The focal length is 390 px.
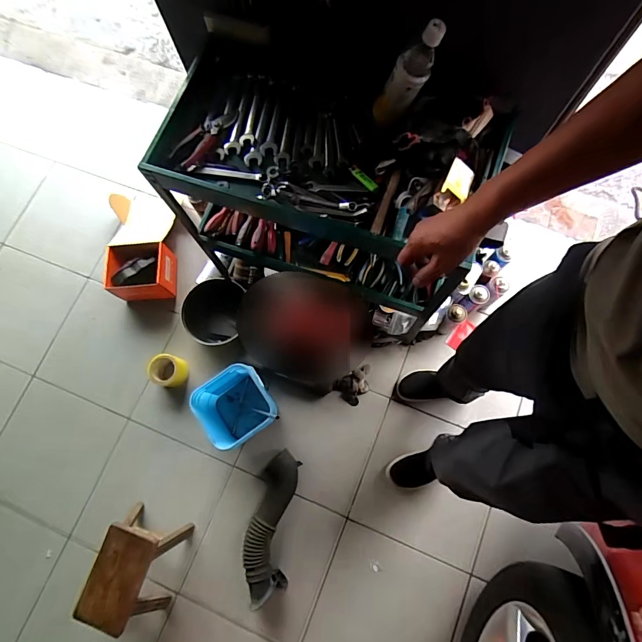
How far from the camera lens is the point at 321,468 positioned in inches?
50.05

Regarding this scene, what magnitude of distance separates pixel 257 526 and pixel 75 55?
198.2 centimetres

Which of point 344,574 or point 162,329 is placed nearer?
point 344,574

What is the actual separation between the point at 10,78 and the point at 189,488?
178.9 cm

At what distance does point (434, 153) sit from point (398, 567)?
1179mm

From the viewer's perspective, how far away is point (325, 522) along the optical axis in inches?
48.18

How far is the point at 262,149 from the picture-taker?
2.594ft

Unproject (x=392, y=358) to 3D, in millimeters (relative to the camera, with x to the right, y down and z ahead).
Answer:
(245, 129, 1329)

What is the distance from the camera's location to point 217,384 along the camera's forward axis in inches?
47.27

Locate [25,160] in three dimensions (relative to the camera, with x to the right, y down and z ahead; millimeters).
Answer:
(-1189, -644, 1553)

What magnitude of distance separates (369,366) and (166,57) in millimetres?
1594

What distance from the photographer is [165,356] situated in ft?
4.153

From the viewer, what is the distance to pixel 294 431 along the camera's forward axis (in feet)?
4.223

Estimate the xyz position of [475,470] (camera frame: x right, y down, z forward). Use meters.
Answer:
(0.268, 0.260, 0.672)

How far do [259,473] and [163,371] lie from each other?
1.516ft

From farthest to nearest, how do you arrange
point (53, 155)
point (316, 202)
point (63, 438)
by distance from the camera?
point (53, 155), point (63, 438), point (316, 202)

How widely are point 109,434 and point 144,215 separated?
0.779 metres

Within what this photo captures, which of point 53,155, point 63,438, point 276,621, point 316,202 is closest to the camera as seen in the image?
point 316,202

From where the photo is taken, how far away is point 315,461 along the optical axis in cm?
127.6

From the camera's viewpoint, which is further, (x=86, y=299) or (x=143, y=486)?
(x=86, y=299)

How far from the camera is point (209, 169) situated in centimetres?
78.2

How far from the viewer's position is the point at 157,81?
1.616 metres

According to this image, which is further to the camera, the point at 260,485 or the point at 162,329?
the point at 162,329
